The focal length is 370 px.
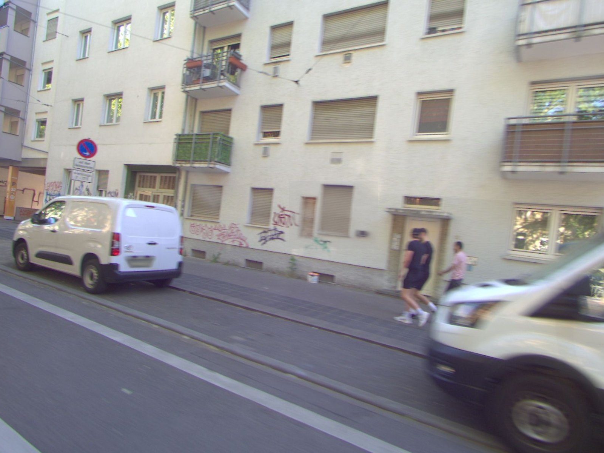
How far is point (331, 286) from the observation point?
10.8m

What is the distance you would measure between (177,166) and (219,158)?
1.93m

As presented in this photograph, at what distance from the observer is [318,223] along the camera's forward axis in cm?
1167

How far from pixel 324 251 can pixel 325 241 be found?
0.31 m

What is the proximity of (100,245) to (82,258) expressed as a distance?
0.62 meters

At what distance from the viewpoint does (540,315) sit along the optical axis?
3134 millimetres

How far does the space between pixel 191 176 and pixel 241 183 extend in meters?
2.53

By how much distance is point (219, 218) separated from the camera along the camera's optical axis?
1351cm

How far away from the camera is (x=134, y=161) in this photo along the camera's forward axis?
15946 mm

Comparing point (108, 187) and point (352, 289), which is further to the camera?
point (108, 187)

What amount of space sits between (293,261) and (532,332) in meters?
8.85

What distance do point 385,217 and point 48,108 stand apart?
66.0ft

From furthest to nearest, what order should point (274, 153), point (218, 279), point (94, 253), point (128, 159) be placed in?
1. point (128, 159)
2. point (274, 153)
3. point (218, 279)
4. point (94, 253)

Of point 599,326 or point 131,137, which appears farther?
point 131,137

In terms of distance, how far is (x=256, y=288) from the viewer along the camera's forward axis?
9.14 metres

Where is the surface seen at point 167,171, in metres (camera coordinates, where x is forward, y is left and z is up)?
(15.26, 5.58, 2.17)

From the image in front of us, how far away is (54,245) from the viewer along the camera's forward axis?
7.44 meters

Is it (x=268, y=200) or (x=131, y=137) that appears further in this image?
(x=131, y=137)

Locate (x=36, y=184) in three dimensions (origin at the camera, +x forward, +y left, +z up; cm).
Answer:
(2689, 1961, 299)

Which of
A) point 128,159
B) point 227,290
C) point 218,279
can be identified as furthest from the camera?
point 128,159

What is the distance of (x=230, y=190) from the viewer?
13343mm

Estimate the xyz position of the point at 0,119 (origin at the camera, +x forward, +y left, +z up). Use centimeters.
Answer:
(2053, 1696, 579)

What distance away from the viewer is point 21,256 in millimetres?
8273
